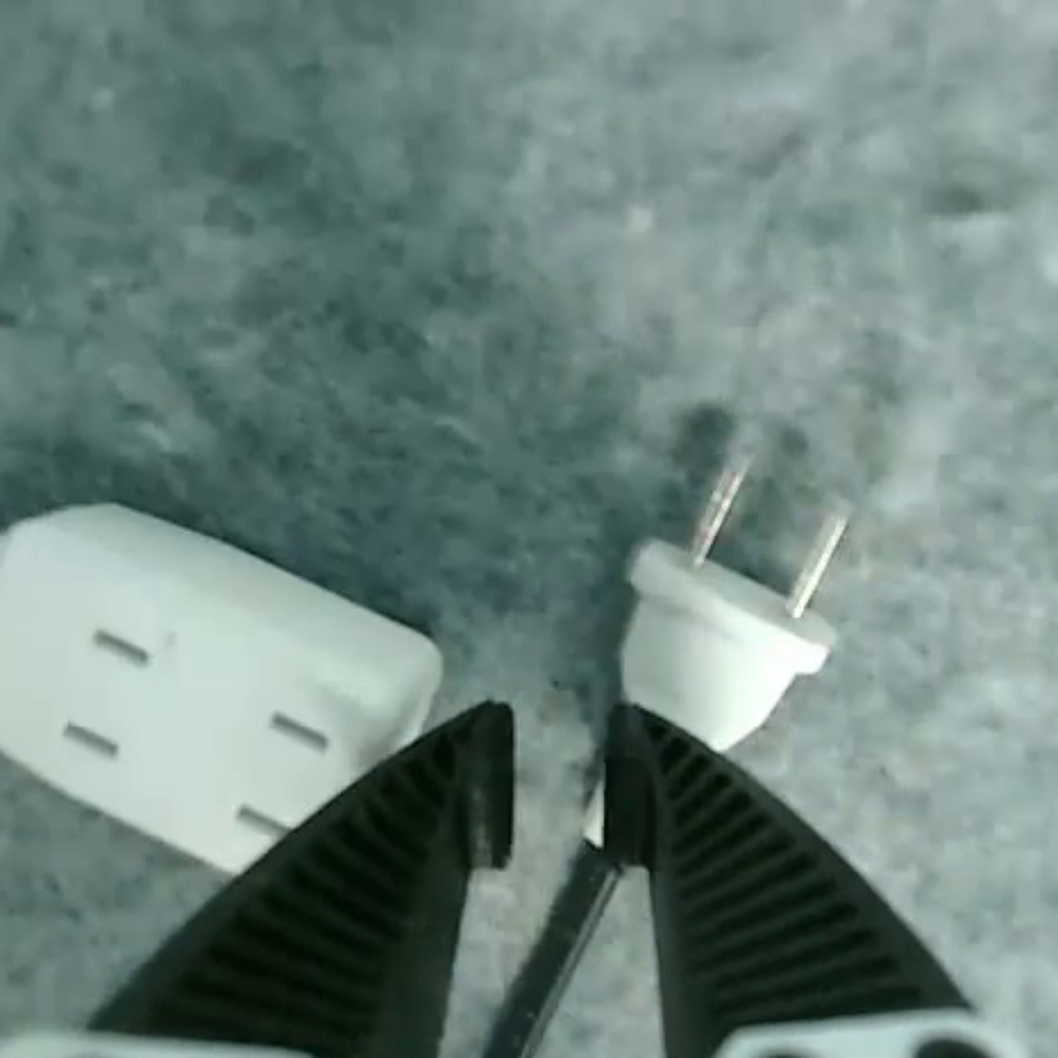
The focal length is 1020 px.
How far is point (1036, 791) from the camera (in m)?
0.12
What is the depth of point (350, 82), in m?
0.11
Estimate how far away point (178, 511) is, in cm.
12.3
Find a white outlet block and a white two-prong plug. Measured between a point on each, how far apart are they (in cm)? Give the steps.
White outlet block: pixel (194, 679), depth: about 11.1 cm
White two-prong plug: pixel (725, 636), depth: about 11.5 cm
Offset across the image: about 5.8 cm
Depth offset = 11.5 - 11.1 = 0.4 cm
Straight-line distance = sqrt(offset across the image^2 + depth offset^2) = sqrt(5.8^2 + 0.4^2) = 5.8 cm
